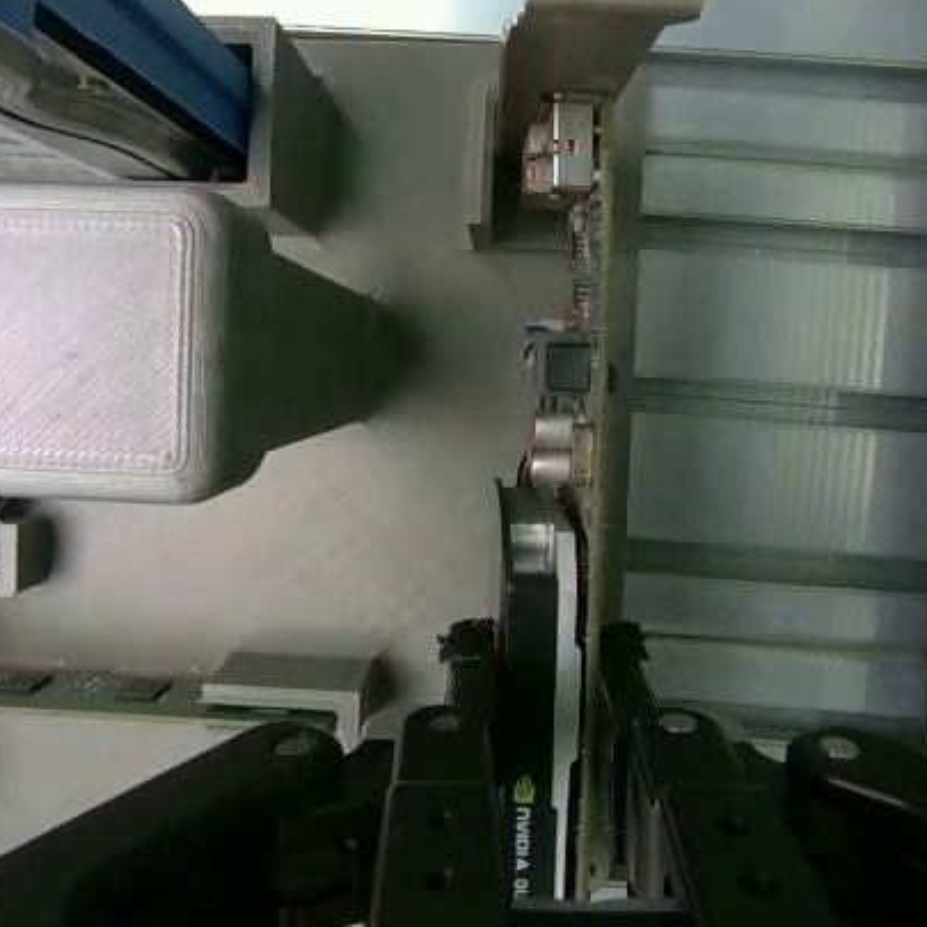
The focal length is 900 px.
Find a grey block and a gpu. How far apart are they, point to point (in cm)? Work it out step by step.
Grey block: pixel (67, 344), depth ≈ 7.8 cm
Gpu: pixel (557, 495), depth ≈ 14.8 cm
Gap in the image plane ≈ 5.3 cm
Depth gap = 14.8 - 7.8 = 7.0 cm
Straight-line distance = √(gap in the image plane² + depth gap²) = √(5.3² + 7.0²) = 8.8 cm
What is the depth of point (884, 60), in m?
0.21
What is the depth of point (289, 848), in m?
0.10
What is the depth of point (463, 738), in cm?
10.4
